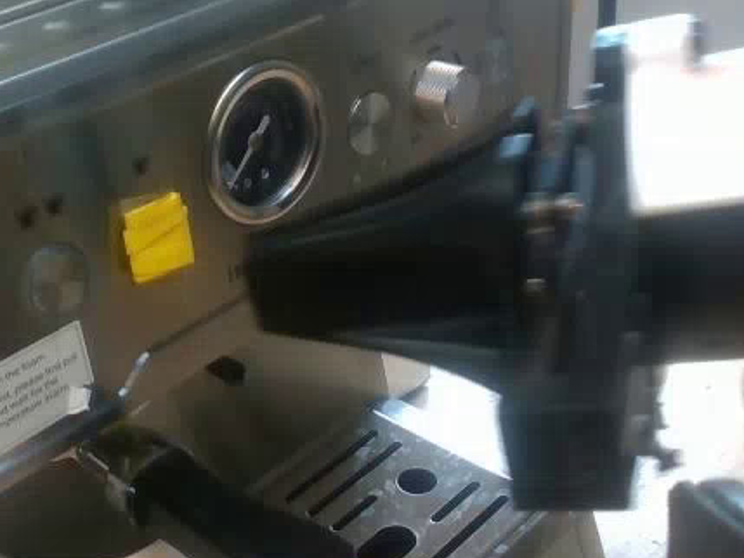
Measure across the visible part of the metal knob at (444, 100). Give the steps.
Physical size ~ 1.7 cm
Edge pixels: (438, 119), (456, 65)
Apparent size = sqrt((456 - 438)**2 + (119 - 65)**2) = 57 px
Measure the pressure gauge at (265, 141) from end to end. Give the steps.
Physical size ~ 4.4 cm
Edge pixels: (262, 223), (268, 62)
Apparent size = sqrt((268 - 262)**2 + (223 - 62)**2) = 161 px
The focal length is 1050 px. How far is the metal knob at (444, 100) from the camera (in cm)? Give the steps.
Depth = focal length * physical size / apparent size = 1050 * 1.7 / 57 = 31.3 cm
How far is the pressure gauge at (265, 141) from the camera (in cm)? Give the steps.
Depth = focal length * physical size / apparent size = 1050 * 4.4 / 161 = 28.7 cm
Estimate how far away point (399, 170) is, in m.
0.334
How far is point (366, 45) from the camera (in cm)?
30.8
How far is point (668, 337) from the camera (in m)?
0.204
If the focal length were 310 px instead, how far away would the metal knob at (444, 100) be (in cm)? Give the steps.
Depth = focal length * physical size / apparent size = 310 * 1.7 / 57 = 9.2 cm
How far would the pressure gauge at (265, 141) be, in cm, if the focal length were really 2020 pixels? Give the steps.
Depth = focal length * physical size / apparent size = 2020 * 4.4 / 161 = 55.2 cm
